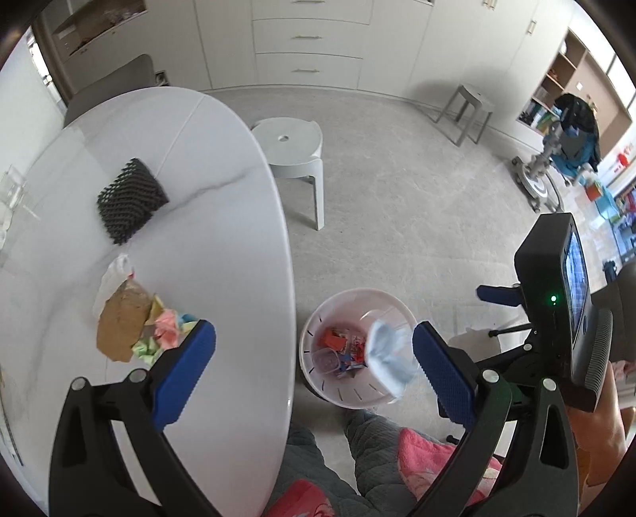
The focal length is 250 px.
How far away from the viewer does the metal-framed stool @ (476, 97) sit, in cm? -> 111.3
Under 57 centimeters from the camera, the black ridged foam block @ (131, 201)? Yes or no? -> Yes.
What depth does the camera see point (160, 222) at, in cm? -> 28.6
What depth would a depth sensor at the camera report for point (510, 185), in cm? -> 140.5
